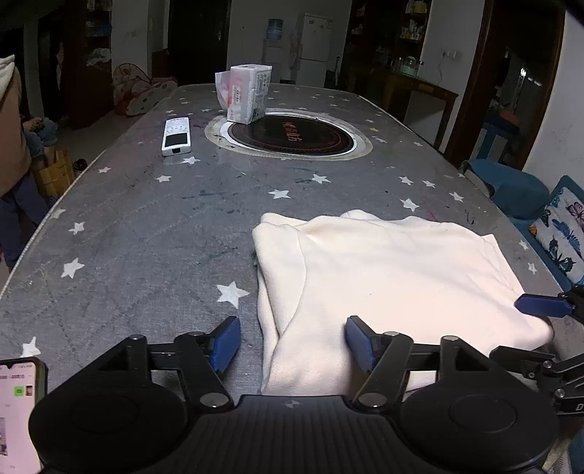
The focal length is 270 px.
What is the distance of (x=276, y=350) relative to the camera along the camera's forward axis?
136mm

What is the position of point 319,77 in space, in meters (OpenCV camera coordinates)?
(0.428, -2.967, 3.765)

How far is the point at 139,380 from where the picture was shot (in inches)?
2.37

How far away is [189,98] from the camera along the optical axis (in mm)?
642

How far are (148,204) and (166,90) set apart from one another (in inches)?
129.53

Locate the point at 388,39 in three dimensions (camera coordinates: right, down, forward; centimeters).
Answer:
(134.9, -306.8, 274.3)

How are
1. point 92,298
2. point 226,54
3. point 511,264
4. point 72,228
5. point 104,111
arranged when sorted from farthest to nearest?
point 226,54 → point 104,111 → point 511,264 → point 72,228 → point 92,298

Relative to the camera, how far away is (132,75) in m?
2.682

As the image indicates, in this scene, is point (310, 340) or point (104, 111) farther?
point (104, 111)

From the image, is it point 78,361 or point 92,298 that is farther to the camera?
point 92,298

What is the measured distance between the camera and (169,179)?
0.305 m

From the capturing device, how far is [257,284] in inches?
8.11

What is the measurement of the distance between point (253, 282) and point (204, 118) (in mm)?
457

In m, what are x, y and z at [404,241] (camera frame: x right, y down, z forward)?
(0.099, -0.013, 0.227)

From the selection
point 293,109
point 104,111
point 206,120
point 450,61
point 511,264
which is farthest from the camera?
point 104,111

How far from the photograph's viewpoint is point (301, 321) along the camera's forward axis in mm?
151

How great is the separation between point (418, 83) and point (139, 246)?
95.10 inches

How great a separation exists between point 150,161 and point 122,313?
0.265 metres

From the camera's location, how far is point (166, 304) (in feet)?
0.594

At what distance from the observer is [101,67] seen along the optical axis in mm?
2265

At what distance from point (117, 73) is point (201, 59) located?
56.93 inches

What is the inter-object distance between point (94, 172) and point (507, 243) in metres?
0.623
